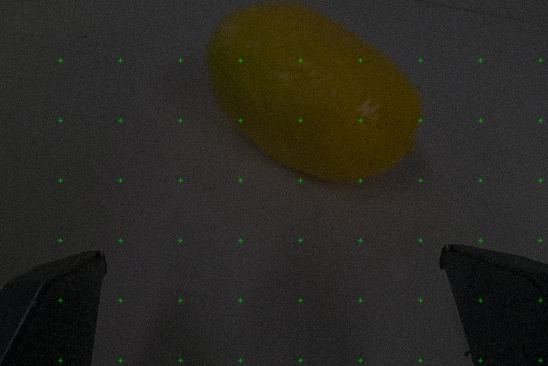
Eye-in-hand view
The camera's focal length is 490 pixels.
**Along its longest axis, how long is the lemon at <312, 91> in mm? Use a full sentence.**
The true length of the lemon at <312, 91>, not its pixel size, is 75 mm.

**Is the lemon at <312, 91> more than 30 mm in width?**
Yes

